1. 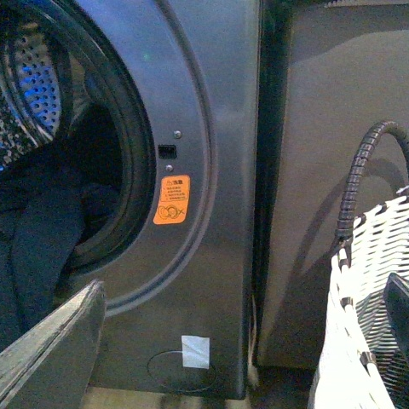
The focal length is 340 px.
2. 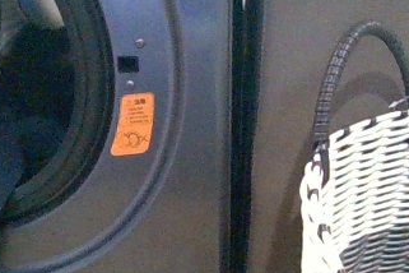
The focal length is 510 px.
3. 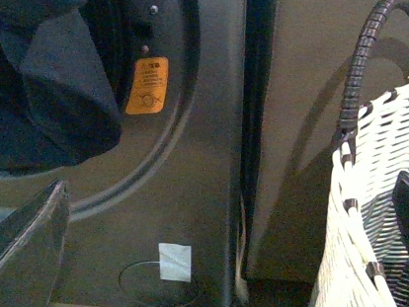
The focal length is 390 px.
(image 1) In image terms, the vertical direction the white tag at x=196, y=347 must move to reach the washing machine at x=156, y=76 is up.
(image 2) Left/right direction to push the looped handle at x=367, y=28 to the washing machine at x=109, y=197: left.
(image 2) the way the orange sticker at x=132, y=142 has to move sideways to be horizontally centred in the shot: right.
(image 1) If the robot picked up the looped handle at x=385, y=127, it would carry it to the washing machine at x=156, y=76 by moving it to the left in the frame.
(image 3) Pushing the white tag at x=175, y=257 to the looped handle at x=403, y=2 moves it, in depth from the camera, closer
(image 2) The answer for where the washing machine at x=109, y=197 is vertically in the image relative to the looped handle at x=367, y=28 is down.
